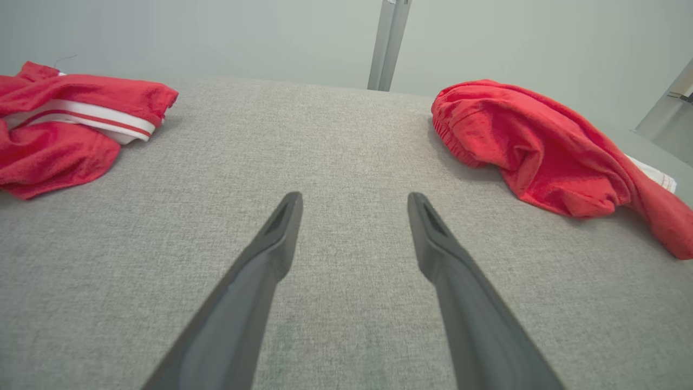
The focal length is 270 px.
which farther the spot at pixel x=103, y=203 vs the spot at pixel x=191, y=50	The spot at pixel x=191, y=50
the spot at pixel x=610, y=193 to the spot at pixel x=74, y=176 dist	43.1 centimeters
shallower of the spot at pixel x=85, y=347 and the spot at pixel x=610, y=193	The spot at pixel x=85, y=347
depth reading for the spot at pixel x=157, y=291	14.6 centimeters
